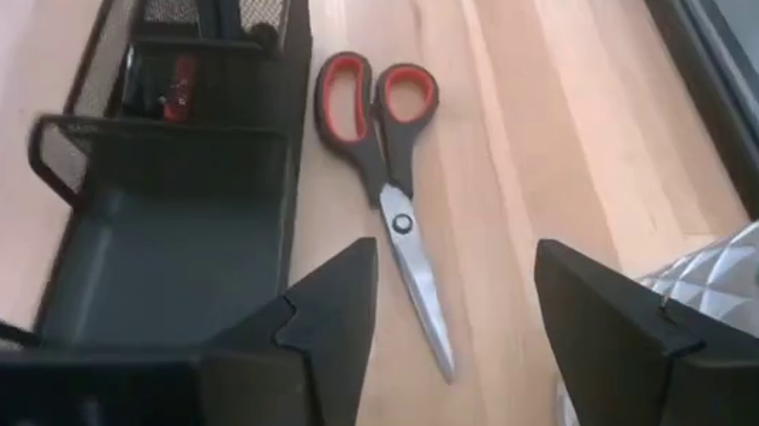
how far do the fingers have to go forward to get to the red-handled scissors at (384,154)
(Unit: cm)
About 16 cm.
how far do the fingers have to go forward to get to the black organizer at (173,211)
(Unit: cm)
About 11 cm.
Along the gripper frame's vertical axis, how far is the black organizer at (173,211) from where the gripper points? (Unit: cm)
It's 3 cm down.
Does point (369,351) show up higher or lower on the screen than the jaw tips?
Point (369,351) is lower in the photo.
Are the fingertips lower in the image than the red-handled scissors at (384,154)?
Yes.
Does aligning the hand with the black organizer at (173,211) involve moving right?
No.
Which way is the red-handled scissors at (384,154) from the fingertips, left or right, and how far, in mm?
It's 27 mm left.
